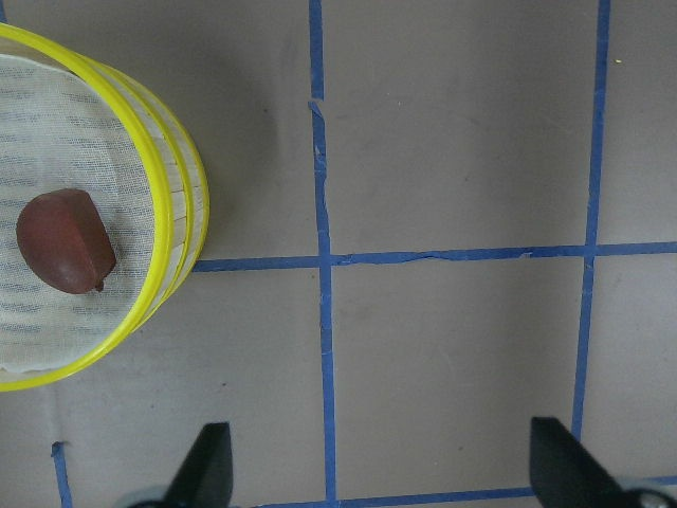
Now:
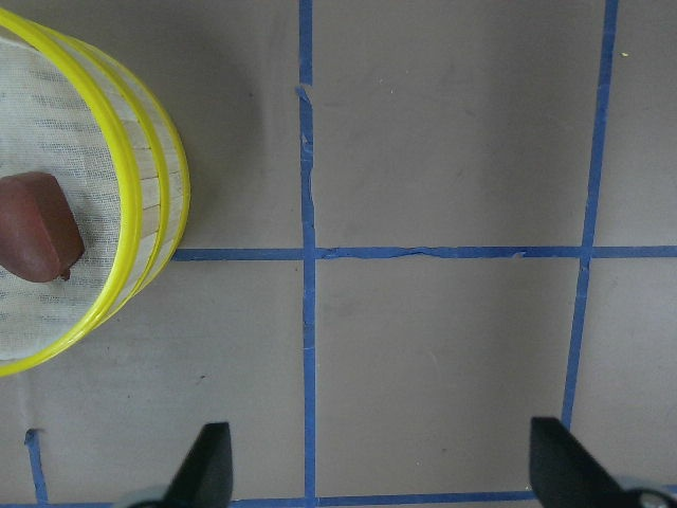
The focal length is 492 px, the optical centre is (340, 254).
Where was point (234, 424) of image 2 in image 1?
[255, 430]
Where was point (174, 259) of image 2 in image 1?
[194, 271]
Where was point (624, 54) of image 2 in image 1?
[618, 61]
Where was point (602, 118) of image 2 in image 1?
[599, 122]
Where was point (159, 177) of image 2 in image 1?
[184, 190]
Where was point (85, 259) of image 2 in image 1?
[117, 271]
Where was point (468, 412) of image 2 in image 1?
[482, 410]
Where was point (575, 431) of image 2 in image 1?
[586, 425]
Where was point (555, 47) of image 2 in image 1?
[553, 56]
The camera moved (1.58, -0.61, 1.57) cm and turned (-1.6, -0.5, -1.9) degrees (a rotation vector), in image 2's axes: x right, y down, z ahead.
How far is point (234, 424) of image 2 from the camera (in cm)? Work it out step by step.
In image 1: (255, 430)
Lens distortion: small
With the camera's turn undone = (255, 430) rotated by (1.6, 0.5, 1.9) degrees = (255, 412)
Disparity in x = 255 - 234 = 21 px
Pixels from centre = 255 - 340 = -85 px
Depth = (focal length * move right - pixels from centre * move ahead) / disparity = (492 * 1.58 - (-85) * 1.57) / 21 = (777.36 - (-133.45)) / 21 = 910.81 / 21 = 43.4 cm
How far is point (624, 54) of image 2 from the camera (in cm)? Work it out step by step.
In image 1: (618, 61)
Lens distortion: small
With the camera's turn undone = (618, 61) rotated by (1.6, 0.5, 1.9) degrees = (633, 54)
Disparity in x = 633 - 624 = 9 px, too small to triangulate
Estimated depth ≈ 38.3 cm
